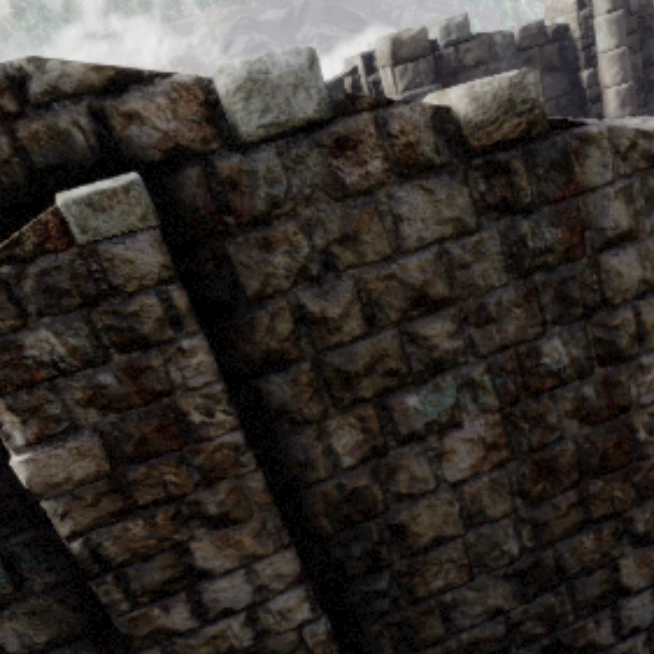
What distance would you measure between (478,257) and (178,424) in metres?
2.41

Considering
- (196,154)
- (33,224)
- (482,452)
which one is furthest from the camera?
(482,452)

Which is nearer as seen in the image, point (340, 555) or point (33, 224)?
point (33, 224)

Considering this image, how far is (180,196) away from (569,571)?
443 centimetres

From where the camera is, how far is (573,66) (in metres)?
15.0

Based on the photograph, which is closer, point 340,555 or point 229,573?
point 229,573

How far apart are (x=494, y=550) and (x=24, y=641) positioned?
11.9 ft

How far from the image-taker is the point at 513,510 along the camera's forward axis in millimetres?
6041

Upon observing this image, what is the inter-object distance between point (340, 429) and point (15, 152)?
262cm

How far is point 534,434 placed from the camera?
5.92 meters

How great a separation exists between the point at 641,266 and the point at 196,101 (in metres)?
3.44

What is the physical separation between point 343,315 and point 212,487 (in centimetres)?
149

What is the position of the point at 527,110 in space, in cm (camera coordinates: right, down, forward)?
(142, -148, 530)

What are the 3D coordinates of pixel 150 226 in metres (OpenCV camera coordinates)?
(-0.96, -0.53, 4.72)

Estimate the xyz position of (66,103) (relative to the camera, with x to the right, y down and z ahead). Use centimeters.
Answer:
(-142, -122, 491)

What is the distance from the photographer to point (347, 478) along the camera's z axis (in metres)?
5.71

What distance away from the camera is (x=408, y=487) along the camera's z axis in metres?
5.81

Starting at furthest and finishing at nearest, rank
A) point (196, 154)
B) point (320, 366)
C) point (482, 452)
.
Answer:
point (482, 452)
point (320, 366)
point (196, 154)

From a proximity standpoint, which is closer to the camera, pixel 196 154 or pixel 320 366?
pixel 196 154

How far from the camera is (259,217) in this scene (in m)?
5.21

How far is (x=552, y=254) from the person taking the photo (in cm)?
563

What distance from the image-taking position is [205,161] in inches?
200

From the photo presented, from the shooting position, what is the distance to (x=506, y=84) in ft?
17.2
